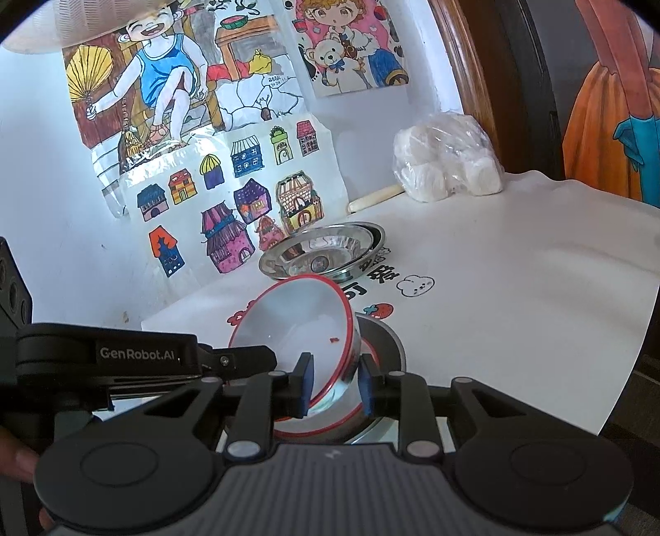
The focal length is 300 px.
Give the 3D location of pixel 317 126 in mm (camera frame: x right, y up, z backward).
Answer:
(-29, 292, -506)

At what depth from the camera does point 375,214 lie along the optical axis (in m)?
0.548

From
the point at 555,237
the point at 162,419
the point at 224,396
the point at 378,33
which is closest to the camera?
the point at 162,419

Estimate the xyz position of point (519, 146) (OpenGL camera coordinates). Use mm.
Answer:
(484, 363, -629)

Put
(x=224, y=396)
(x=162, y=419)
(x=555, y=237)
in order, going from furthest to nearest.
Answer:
(x=555, y=237) > (x=224, y=396) > (x=162, y=419)

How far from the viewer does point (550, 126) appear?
0.591 m

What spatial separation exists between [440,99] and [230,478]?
82.2 centimetres

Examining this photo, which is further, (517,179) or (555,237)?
(517,179)

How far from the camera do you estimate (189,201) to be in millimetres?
437

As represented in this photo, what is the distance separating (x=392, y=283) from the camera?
0.347 meters

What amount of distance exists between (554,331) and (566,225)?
22.4 centimetres

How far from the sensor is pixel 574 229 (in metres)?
0.316

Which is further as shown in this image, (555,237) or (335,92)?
(335,92)

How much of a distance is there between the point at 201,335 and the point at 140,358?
291 mm

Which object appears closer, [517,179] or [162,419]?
[162,419]

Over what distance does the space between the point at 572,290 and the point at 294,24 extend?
0.609 m

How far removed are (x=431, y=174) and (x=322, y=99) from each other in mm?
247

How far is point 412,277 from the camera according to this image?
346 millimetres

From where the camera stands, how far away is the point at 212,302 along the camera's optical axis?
437 millimetres

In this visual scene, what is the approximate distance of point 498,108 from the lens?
551 mm

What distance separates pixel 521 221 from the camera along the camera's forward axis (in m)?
0.380

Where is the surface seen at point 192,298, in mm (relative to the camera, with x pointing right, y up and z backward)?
(-229, -20, -461)

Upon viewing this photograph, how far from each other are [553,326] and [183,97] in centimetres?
56.6
